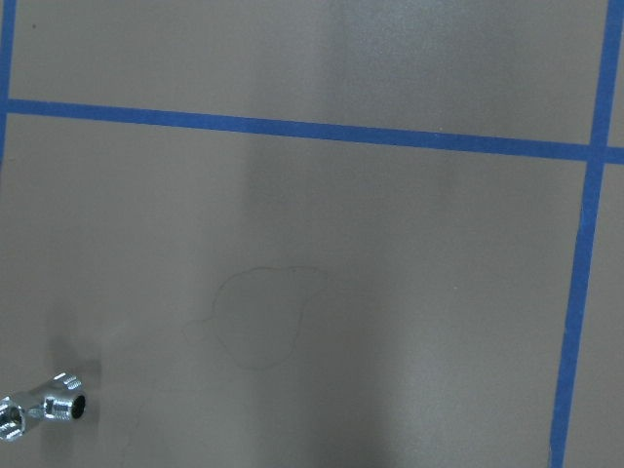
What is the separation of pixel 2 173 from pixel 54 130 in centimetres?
5.1

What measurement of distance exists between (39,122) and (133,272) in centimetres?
12.6

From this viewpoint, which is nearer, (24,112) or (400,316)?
(400,316)

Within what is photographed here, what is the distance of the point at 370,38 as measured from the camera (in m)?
0.288

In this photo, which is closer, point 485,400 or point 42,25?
point 485,400

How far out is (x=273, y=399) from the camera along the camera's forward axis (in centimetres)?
30.5

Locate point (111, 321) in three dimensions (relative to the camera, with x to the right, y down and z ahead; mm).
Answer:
(-141, 63, 316)

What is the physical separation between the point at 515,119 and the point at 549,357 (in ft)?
0.493

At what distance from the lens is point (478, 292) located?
28.6 cm

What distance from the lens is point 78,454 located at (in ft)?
1.063

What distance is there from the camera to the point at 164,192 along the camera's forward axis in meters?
0.308

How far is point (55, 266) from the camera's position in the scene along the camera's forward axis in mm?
320

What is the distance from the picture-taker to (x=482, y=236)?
0.931 feet

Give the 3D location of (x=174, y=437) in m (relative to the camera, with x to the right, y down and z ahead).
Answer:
(-0.097, 0.144, 0.314)

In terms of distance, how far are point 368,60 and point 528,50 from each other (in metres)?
0.098

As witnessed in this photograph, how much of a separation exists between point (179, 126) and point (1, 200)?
144 mm

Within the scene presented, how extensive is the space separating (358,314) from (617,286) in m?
0.160

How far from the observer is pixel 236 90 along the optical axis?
0.299 meters

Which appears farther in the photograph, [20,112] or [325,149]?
[20,112]

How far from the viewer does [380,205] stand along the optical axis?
291 millimetres

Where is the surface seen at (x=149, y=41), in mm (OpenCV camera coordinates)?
(-110, -130, 305)
